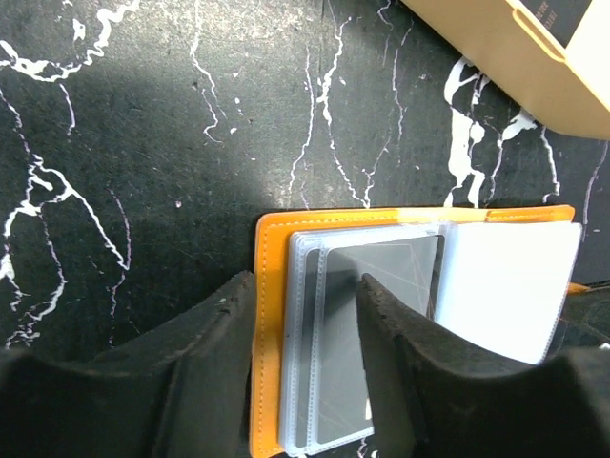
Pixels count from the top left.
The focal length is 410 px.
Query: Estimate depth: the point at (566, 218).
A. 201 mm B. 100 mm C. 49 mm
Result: A
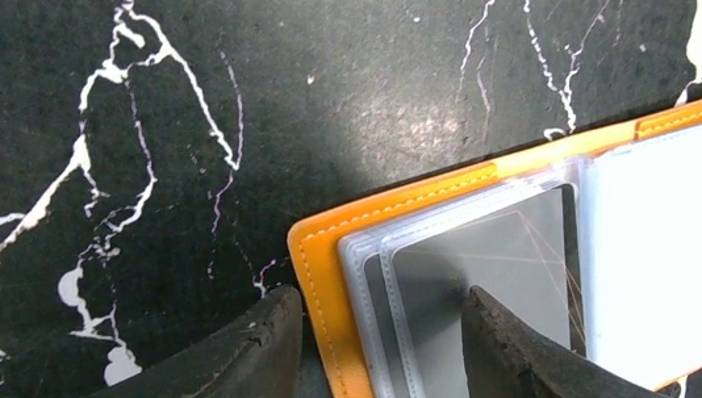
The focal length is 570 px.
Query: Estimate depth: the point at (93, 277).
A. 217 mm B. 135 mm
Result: B
